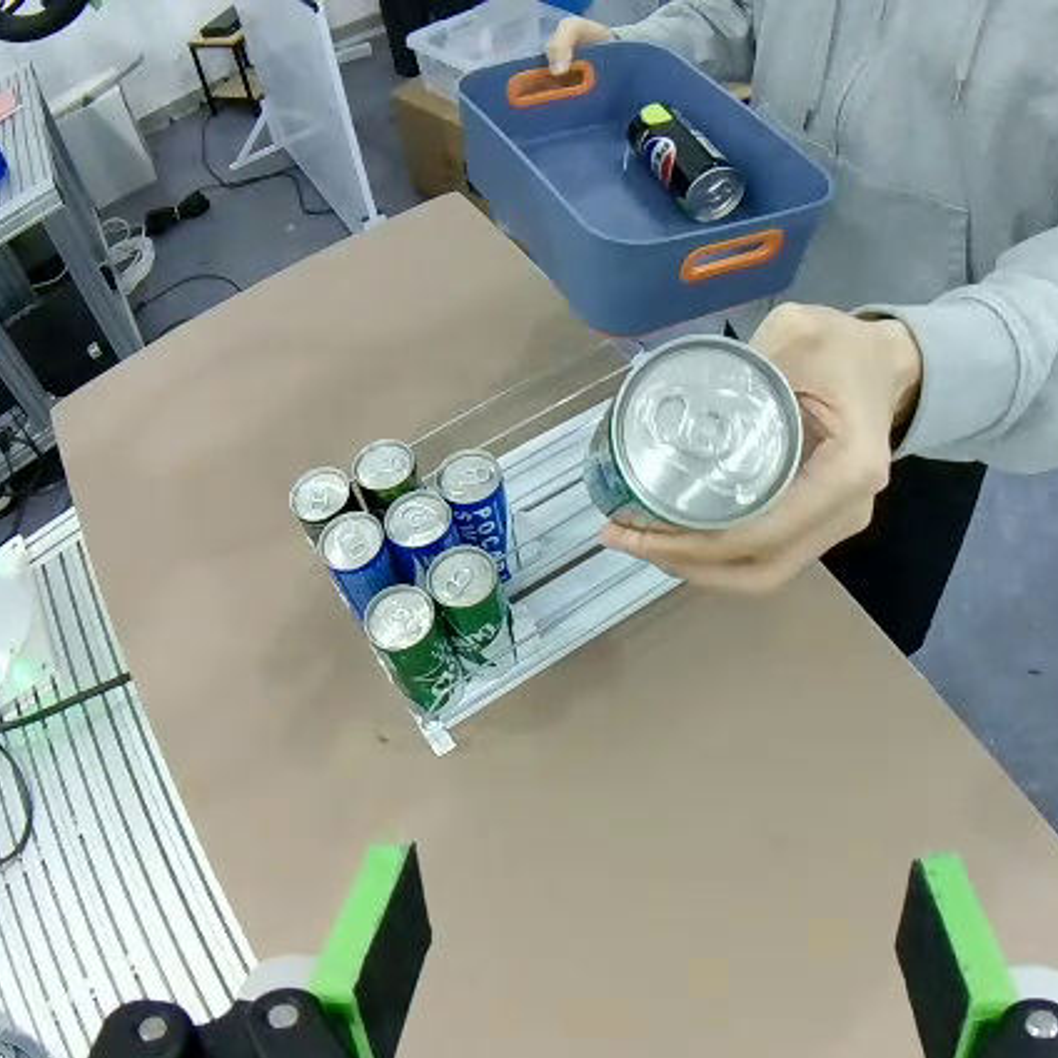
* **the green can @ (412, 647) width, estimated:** 2 inches
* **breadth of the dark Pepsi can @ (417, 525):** 2 inches
